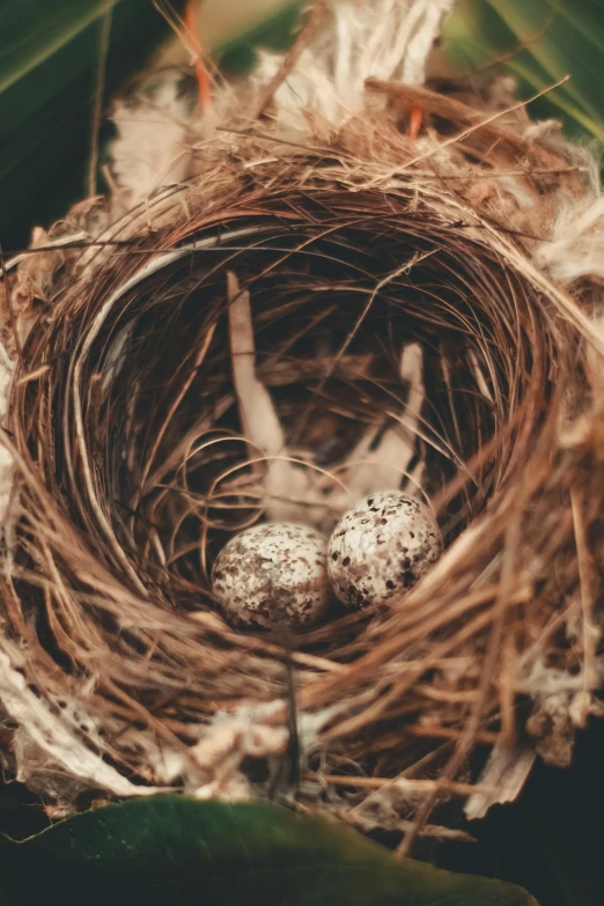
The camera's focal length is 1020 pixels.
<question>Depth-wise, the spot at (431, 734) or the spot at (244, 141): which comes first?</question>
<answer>The spot at (431, 734) is the nearer one.</answer>
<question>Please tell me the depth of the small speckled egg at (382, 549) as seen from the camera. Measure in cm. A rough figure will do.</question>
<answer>The depth is 14 cm.</answer>
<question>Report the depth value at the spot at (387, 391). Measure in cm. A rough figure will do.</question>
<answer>Estimated at 16 cm.</answer>
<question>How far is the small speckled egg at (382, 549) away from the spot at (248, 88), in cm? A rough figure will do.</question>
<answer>Just about 7 cm.</answer>
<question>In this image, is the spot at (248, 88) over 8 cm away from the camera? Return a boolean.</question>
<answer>True</answer>
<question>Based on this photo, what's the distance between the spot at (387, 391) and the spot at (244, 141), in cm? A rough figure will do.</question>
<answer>The distance is about 4 cm.</answer>
